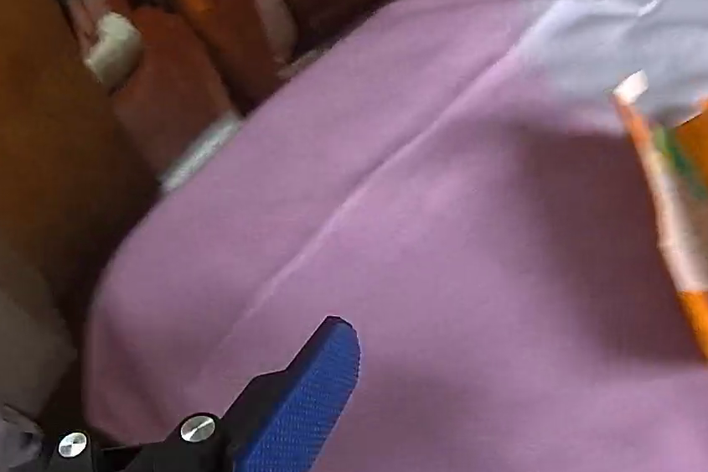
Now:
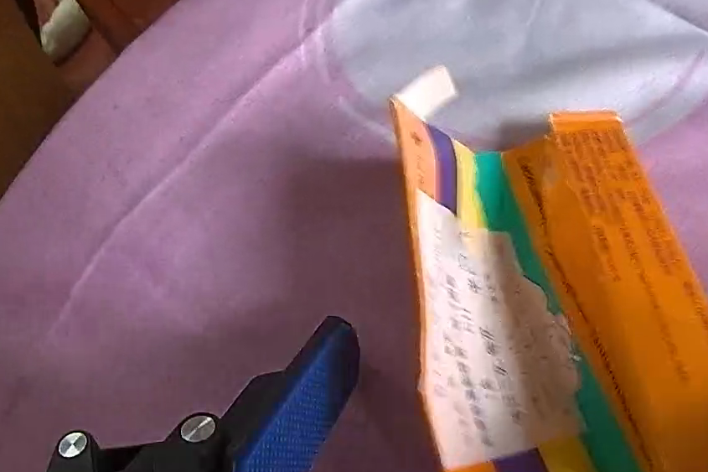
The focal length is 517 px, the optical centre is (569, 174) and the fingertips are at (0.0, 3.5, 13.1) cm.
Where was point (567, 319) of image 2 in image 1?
out of view
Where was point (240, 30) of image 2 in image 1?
[448, 43]
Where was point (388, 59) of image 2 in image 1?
[576, 69]
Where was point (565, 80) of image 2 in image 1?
[700, 87]
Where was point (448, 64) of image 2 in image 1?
[640, 70]
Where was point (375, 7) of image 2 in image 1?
[557, 34]
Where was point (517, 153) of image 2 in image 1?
[683, 126]
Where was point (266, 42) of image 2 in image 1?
[476, 52]
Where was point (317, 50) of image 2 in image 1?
[523, 59]
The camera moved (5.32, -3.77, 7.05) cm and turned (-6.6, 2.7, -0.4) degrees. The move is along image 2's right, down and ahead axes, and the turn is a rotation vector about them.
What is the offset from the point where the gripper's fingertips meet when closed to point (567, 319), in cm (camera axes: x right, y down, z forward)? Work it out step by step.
Match in image 1: out of view, so can't triangulate
Estimated depth ≈ 11.2 cm
Right of the camera = (x - centre x) · depth / focal length = (567 - 569) · 11.2 / 517 = 0.0 cm
Down from the camera = (y - centre y) · depth / focal length = (319 - 174) · 11.2 / 517 = 3.1 cm
From the fingertips = (right, down, depth) - fingertips = (0.0, 3.1, 11.2) - (0.0, 3.5, 13.1) = (0.0, -0.4, -1.9) cm
Between the fingers? yes
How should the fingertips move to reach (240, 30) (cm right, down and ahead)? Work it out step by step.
Match in image 1: (448, 43)
Lens distortion: too large to triangulate
Estimated depth ≈ 16.1 cm
Right of the camera ≈ -12.5 cm
Down from the camera ≈ -5.4 cm
From the fingertips = (right, down, depth) - fingertips = (-12.5, -5.4, 16.1) - (0.0, 3.5, 13.1) = (-12.5, -8.9, 3.0) cm
Between the fingers? no
